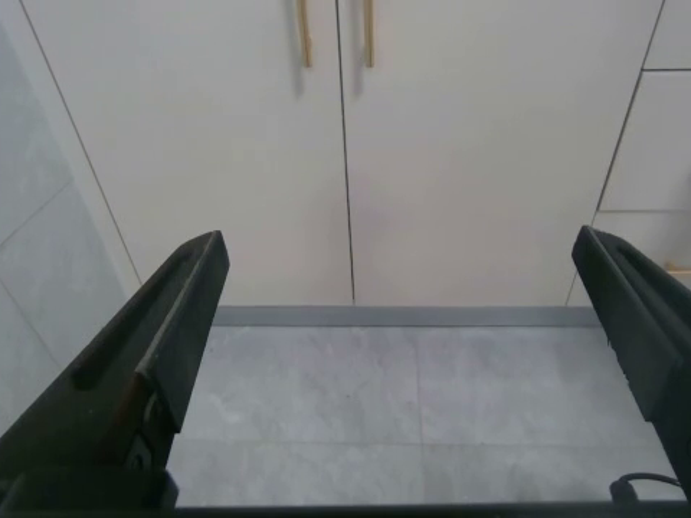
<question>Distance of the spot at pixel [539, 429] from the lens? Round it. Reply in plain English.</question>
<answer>Looking through the camera, the spot at pixel [539, 429] is about 85 centimetres away.</answer>
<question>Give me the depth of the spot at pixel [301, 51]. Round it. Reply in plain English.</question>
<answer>From the look of it, the spot at pixel [301, 51] is 65 centimetres from the camera.</answer>
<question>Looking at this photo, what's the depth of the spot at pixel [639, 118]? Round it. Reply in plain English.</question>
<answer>Relative to the camera, the spot at pixel [639, 118] sits at a depth of 68 centimetres.</answer>
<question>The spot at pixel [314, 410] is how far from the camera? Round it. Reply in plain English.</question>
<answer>The spot at pixel [314, 410] is at a depth of 91 centimetres.</answer>
